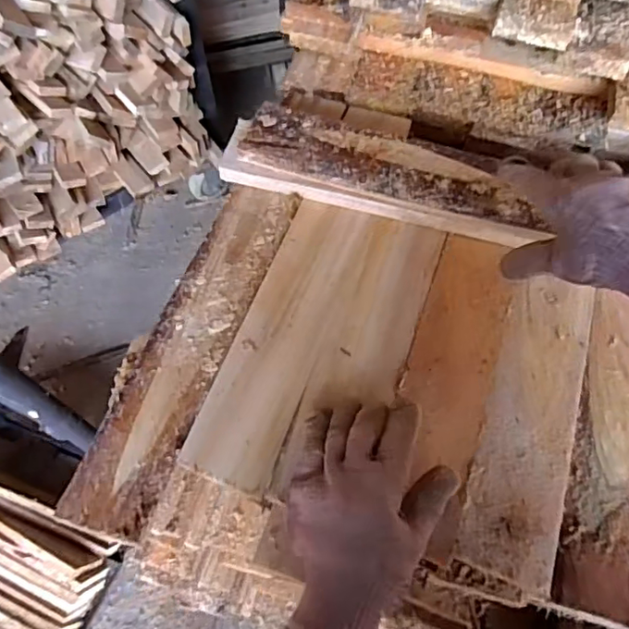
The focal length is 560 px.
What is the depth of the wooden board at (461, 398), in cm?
47.5
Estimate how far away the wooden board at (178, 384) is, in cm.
49.8
